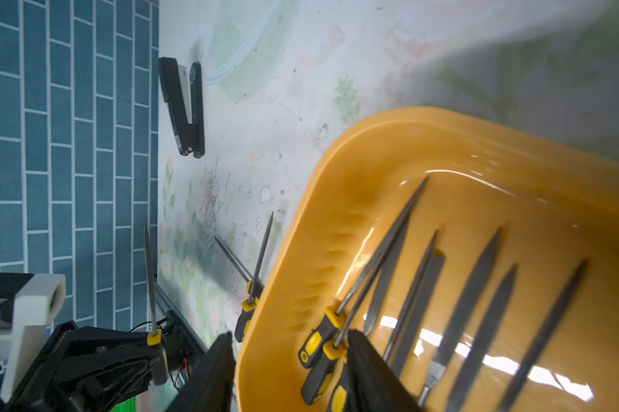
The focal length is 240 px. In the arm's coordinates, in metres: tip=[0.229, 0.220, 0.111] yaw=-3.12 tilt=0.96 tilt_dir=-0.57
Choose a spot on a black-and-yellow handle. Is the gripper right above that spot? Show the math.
Black-and-yellow handle: pixel (331, 323)
Spot straight below the gripper: (403, 287)
Offset right in the image: about -0.050 m
Offset up in the image: about -0.036 m
Image right, in the arm's axes = (cos(yaw), sin(yaw)) = (cos(-3.12), sin(-3.12)) = (-1.000, -0.022)
Image up, in the arm's axes = (-sin(yaw), cos(yaw)) = (0.022, -1.000)
Move = offset right * image right + offset up * image up = -0.050 * (-1.000, -0.022) + (-0.036) * (0.022, -1.000) = (0.049, 0.037) m
Goal = tip + move = (0.229, 0.220) + (0.049, 0.037) = (0.278, 0.257) m
Length of the move = sqrt(0.049^2 + 0.037^2) = 0.061 m
Lined up (within 0.02 m)? 0.061 >= 0.02, so no
